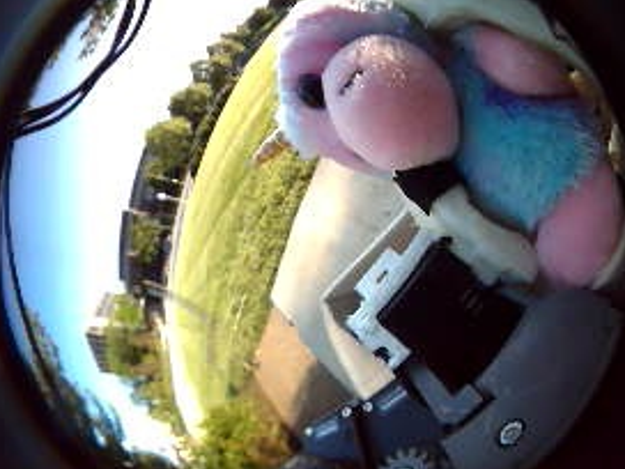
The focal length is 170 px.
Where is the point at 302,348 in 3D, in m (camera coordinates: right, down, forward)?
(-0.080, 0.849, 1.170)

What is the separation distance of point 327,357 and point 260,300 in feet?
4.492

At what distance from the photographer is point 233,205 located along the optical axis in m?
2.609

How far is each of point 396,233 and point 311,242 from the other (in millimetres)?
319

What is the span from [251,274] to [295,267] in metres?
1.464

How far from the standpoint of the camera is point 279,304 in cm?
54.0

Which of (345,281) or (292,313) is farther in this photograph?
(292,313)

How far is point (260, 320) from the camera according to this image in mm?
1588

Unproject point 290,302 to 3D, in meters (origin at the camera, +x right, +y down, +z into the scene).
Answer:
(-0.066, 0.203, 0.504)

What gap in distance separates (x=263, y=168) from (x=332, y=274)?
1.975m

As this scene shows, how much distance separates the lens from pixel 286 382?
4.039 feet

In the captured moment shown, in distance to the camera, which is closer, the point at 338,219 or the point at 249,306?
the point at 338,219

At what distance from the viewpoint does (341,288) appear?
207 millimetres

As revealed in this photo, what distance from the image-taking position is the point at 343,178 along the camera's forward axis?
42.6 centimetres

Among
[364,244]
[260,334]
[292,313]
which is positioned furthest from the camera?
[260,334]

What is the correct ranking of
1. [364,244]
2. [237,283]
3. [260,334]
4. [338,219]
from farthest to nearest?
[237,283] > [260,334] > [338,219] > [364,244]

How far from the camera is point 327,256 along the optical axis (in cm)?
42.7

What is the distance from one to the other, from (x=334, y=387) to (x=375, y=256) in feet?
4.038

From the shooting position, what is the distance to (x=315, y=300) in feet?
1.418

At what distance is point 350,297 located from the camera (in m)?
0.239

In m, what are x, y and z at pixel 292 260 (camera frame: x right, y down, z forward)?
(-0.058, 0.079, 0.517)

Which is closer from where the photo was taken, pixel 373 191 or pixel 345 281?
pixel 345 281

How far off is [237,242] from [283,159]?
1.226 meters
